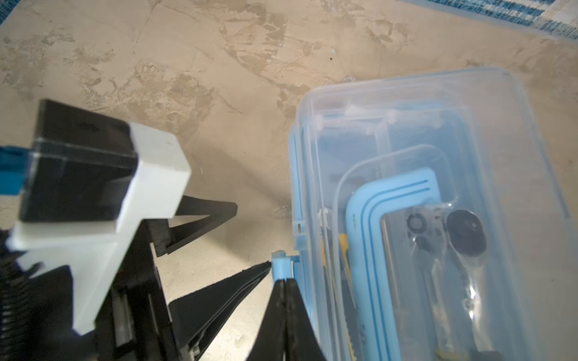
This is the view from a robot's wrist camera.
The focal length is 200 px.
the spot at pixel x=180, y=158 compared to the spot at pixel x=385, y=281, nearer:
the spot at pixel x=180, y=158
the spot at pixel x=227, y=143 camera distance:
26.9 cm
depth of the spot at pixel x=230, y=38:
30.7 cm
the spot at pixel x=85, y=139 compared to the spot at pixel x=115, y=104, nearer:
the spot at pixel x=85, y=139
viewer distance to the spot at pixel x=172, y=281:
23.5 cm
measured distance the spot at pixel x=180, y=158 to the spot at pixel x=115, y=104:
30.5 cm
